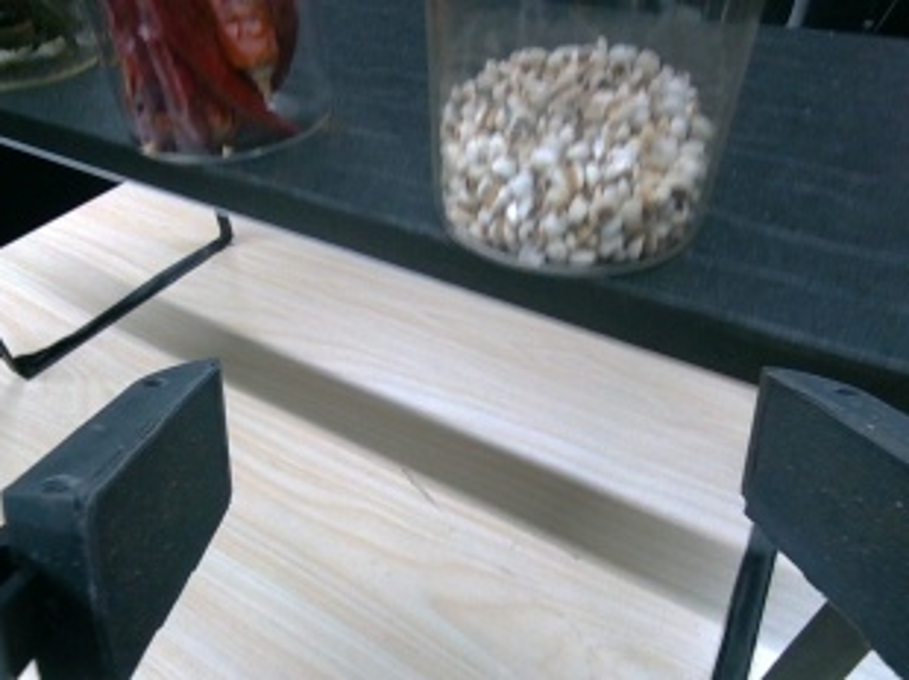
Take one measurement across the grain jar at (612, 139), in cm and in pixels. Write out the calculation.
Physical size ≈ 6.1 cm
Edge pixels: (432, 139), (725, 139)
Size in the image = 725 - 432 = 293 px
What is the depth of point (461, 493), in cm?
35.3
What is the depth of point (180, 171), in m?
0.19
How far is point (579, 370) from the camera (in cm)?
42.2
